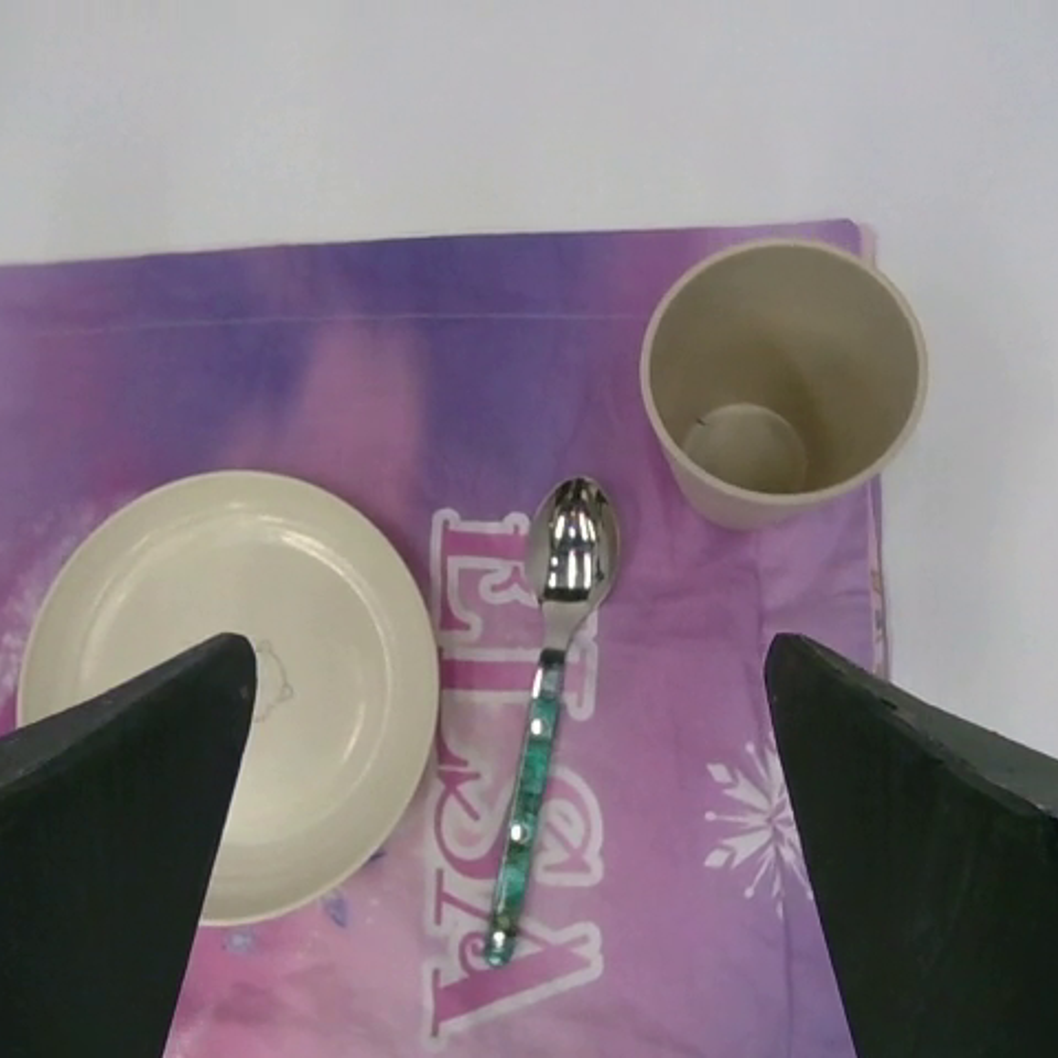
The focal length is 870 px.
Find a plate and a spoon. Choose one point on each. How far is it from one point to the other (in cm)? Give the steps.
Plate: at (261, 556), depth ~ 41.0 cm
Spoon: at (569, 560), depth ~ 38.0 cm
Offset in the image plane ~ 14.5 cm
Depth offset = 41.0 - 38.0 = 3.0 cm
Straight-line distance = sqrt(offset in the image plane**2 + depth offset**2) = sqrt(14.5**2 + 3.0**2) = 14.8 cm
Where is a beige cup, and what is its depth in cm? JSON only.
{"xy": [781, 351], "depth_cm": 34.7}
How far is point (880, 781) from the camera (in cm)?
10.5
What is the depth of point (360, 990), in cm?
37.3
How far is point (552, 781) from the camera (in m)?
0.38
